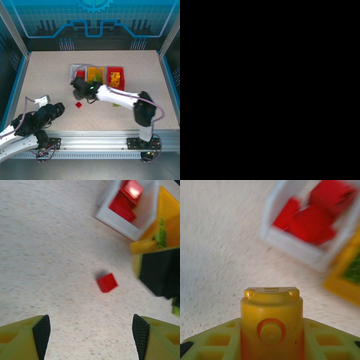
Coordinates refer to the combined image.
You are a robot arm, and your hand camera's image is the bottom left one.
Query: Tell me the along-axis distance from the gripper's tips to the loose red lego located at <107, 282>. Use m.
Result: 0.186 m
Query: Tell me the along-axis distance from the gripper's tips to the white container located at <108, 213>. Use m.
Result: 0.266 m
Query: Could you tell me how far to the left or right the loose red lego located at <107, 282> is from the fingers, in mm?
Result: right 31 mm
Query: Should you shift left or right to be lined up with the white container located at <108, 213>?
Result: right
